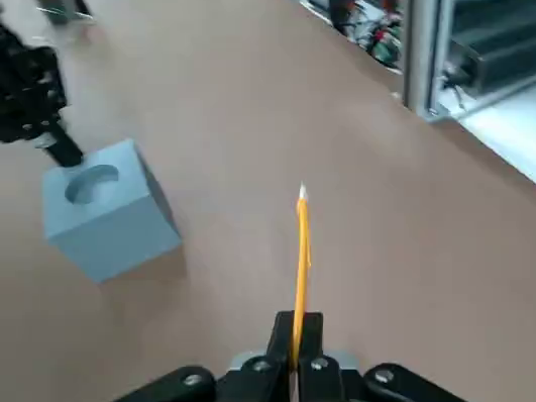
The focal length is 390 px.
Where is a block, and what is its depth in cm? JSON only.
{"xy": [106, 211], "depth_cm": 32.7}
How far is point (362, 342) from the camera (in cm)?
31.3
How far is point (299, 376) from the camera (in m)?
0.11
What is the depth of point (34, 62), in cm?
34.0
